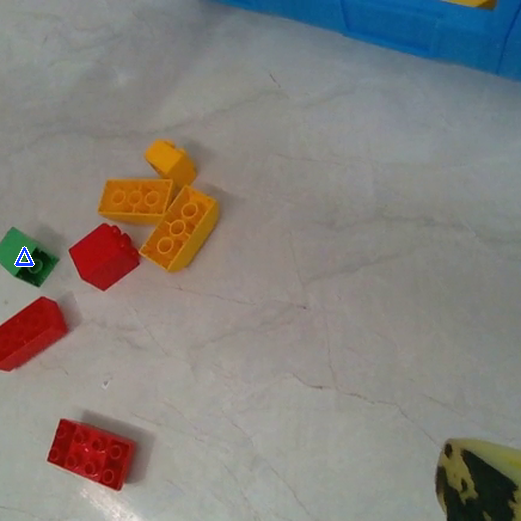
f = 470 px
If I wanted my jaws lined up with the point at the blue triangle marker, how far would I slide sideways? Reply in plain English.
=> Roughly 5.8 inches left for the point at the blue triangle marker.
